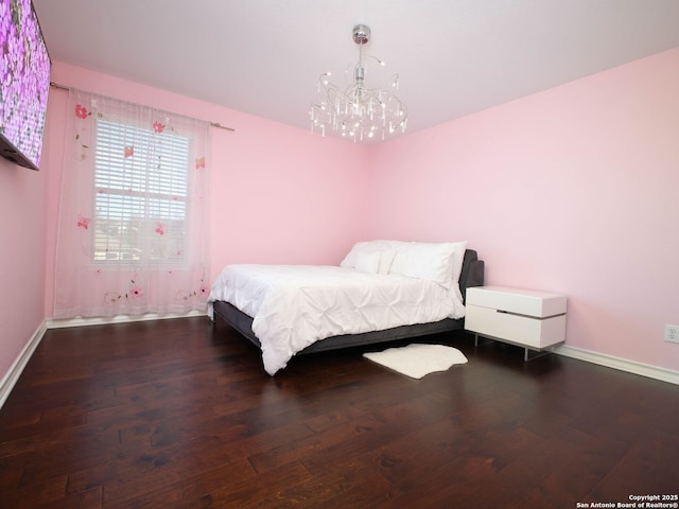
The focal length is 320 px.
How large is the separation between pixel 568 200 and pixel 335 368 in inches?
97.4

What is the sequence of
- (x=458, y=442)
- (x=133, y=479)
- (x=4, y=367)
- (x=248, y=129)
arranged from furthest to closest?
(x=248, y=129), (x=4, y=367), (x=458, y=442), (x=133, y=479)

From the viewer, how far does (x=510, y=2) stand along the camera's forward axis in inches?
78.8

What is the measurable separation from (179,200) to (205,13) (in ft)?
6.27

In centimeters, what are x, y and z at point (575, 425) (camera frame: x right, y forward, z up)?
(120, 165, -87)

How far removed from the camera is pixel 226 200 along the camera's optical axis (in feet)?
12.6

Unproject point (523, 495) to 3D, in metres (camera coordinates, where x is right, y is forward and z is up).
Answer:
(0.66, 1.16, -0.86)

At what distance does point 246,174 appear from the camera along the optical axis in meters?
3.98

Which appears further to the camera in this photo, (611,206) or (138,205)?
(138,205)

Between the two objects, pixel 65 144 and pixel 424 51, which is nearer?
pixel 424 51

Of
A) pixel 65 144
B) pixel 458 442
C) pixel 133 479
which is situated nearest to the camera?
pixel 133 479

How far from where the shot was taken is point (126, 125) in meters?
3.25

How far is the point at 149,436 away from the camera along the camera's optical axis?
1.44 meters

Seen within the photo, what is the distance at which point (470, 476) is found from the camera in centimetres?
125

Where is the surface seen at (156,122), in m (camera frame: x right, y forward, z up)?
(-1.92, 3.39, 1.38)

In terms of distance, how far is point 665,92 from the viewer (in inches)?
93.0

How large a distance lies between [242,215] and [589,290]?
11.8 feet

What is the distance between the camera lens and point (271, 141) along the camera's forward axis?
13.6 ft

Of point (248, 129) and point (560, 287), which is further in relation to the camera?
point (248, 129)

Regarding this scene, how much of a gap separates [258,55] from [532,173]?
270cm

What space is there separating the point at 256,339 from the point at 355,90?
1.91m

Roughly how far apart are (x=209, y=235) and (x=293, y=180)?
4.35 ft

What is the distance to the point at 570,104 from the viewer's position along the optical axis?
2.85 metres
